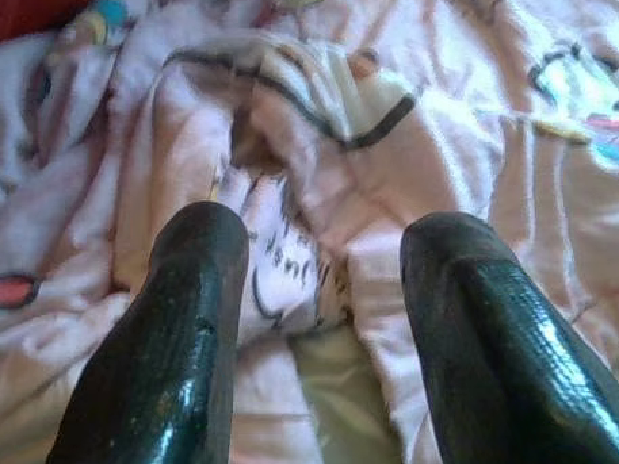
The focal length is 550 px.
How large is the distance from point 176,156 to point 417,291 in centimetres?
21.3

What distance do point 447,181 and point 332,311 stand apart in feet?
0.393

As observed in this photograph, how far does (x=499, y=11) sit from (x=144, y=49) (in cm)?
42.6

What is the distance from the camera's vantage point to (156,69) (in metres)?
0.364

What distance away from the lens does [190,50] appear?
357 millimetres

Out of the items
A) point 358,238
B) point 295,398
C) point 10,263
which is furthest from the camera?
point 358,238

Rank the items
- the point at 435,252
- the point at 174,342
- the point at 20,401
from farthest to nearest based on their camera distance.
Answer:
the point at 20,401, the point at 435,252, the point at 174,342

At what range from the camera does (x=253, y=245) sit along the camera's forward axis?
0.312 metres

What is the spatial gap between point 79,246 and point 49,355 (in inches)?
2.62

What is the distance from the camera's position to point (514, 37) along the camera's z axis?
0.599 meters

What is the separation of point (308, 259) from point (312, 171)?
0.202ft

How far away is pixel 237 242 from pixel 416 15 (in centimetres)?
58.4

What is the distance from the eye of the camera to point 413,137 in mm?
389

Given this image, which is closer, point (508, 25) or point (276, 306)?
point (276, 306)

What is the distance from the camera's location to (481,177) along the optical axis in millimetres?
400

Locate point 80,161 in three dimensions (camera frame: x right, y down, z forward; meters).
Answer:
(-0.139, -0.043, 0.321)

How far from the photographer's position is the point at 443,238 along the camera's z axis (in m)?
0.091

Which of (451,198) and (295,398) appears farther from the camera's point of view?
(451,198)

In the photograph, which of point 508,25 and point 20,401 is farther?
point 508,25

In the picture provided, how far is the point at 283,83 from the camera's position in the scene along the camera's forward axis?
35.0 centimetres

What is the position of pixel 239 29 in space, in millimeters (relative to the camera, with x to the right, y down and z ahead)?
(-76, -217, 567)

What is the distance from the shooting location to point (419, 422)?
0.331 metres

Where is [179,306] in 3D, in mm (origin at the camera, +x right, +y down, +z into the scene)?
(-16, 9, 66)
